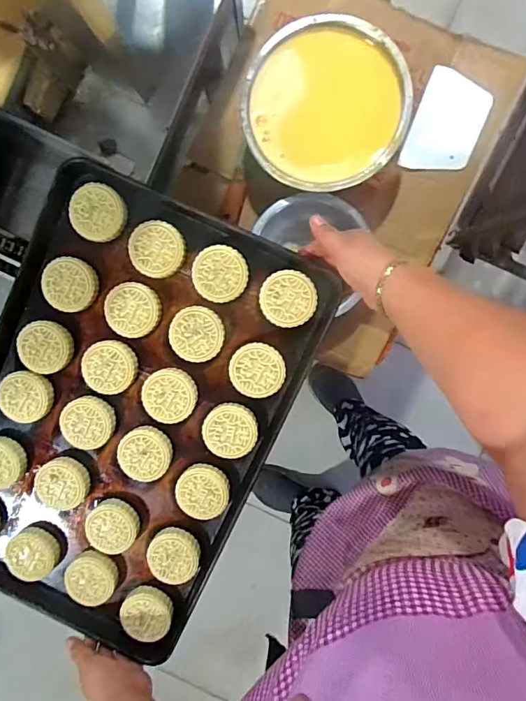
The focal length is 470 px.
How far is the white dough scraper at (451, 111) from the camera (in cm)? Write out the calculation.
Endpoints: (453, 68), (411, 170)
Physical span ≈ 16.7 cm
Span in pixels = sqrt((453 - 411)^2 + (170 - 68)^2) = 110 px
Depth = focal length * physical span / span in pixels = 470 * 16.7 / 110 = 71.4 cm
